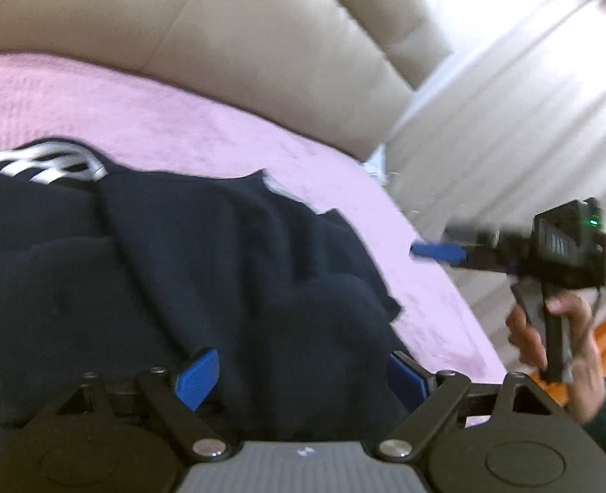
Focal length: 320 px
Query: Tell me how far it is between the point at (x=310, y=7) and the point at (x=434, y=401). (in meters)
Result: 0.709 meters
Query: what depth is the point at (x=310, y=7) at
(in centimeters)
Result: 52.8 centimeters
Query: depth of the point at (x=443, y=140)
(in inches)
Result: 52.3 inches
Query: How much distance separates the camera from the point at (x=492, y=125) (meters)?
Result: 1.187 meters
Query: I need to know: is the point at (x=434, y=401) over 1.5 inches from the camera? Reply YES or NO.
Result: YES
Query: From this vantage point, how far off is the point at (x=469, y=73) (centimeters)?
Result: 125.1 centimeters
